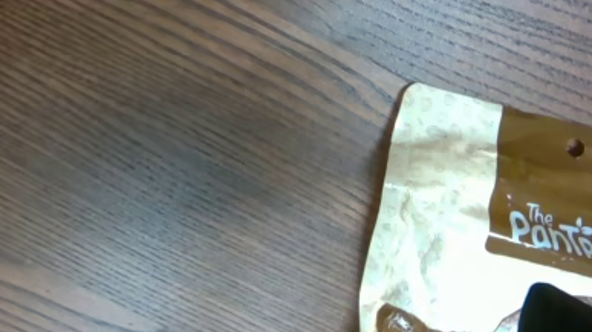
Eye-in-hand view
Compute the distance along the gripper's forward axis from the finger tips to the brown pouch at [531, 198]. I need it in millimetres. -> Still 103 mm.
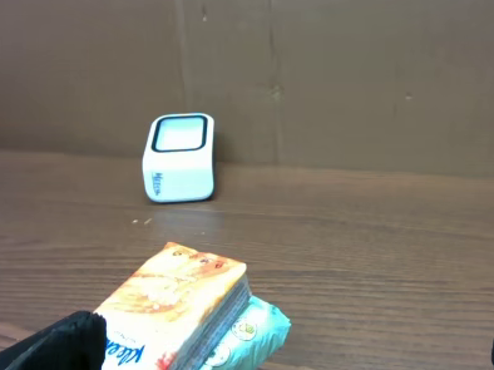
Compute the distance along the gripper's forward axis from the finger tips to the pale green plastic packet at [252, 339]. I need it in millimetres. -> Still 76 mm.
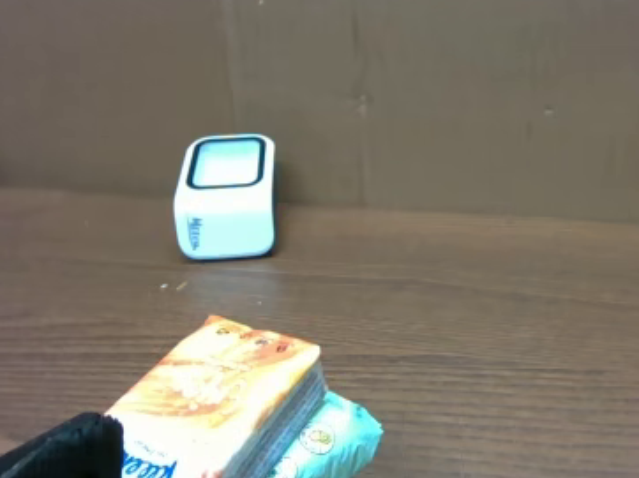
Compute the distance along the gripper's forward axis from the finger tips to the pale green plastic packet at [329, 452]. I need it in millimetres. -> Still 76 mm.
